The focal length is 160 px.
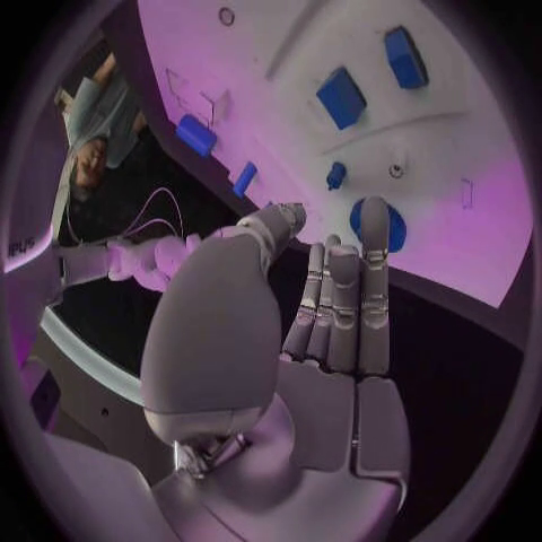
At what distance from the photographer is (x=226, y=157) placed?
238 millimetres

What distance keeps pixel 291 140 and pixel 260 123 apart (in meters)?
0.037

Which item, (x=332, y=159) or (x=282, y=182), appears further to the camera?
(x=282, y=182)

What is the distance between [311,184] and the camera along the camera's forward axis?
6.68 inches

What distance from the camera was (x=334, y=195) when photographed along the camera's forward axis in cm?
15.9

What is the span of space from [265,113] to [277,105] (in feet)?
0.061

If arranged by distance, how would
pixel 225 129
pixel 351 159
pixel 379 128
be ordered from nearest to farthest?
pixel 379 128
pixel 351 159
pixel 225 129

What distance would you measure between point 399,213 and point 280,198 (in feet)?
0.584

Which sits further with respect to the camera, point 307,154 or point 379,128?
point 307,154

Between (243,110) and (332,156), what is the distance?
0.097 meters

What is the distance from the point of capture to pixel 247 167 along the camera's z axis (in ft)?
0.606

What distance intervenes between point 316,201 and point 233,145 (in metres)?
0.138

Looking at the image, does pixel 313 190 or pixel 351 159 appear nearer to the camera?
pixel 351 159

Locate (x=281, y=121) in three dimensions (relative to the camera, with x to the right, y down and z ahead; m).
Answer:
(0.007, -0.108, 0.112)

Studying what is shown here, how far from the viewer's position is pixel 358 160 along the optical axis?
0.102 m

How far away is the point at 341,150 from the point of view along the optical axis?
105 mm

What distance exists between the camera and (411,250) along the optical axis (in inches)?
5.00

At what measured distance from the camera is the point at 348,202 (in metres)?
0.152

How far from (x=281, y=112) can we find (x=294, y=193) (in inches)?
4.35

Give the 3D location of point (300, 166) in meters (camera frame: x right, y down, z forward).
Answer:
(0.031, -0.094, 0.154)

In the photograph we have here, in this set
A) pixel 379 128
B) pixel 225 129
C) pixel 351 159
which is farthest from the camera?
pixel 225 129

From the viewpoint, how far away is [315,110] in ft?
0.275

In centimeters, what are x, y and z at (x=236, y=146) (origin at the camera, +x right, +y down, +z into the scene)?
(-5.3, -14.6, 19.0)
